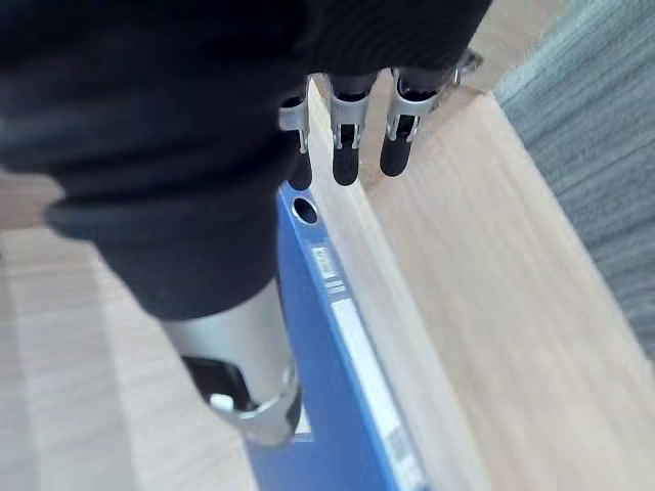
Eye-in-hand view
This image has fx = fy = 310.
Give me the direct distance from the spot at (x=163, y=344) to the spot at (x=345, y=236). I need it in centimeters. 34.4
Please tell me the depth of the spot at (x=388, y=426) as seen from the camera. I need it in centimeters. 20.4
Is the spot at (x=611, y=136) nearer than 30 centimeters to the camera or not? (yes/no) no
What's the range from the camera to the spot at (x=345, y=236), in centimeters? 23.6
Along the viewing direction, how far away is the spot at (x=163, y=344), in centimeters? 43.9
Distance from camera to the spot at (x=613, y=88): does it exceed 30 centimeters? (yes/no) yes
